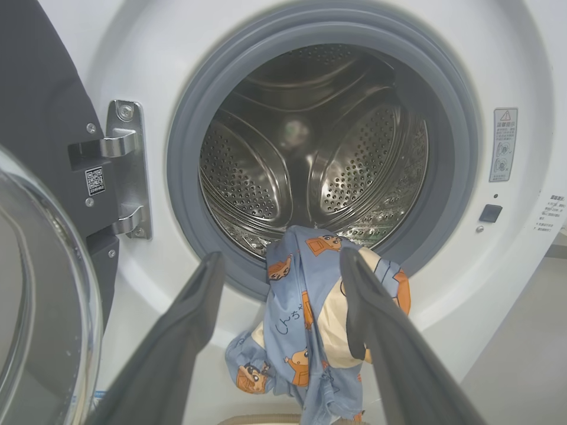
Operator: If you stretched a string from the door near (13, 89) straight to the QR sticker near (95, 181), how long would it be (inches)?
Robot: Roughly 3.3 inches.
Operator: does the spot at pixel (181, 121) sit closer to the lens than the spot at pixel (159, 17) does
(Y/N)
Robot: N.
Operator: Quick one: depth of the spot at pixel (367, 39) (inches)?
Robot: Roughly 9.2 inches.
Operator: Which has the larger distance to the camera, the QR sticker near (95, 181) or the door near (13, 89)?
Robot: The QR sticker.
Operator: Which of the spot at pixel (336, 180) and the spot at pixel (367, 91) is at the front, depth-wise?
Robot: The spot at pixel (367, 91).
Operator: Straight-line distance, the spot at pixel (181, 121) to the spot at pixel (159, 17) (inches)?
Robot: Roughly 3.1 inches.
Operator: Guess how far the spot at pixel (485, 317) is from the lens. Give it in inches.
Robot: Roughly 15.0 inches.
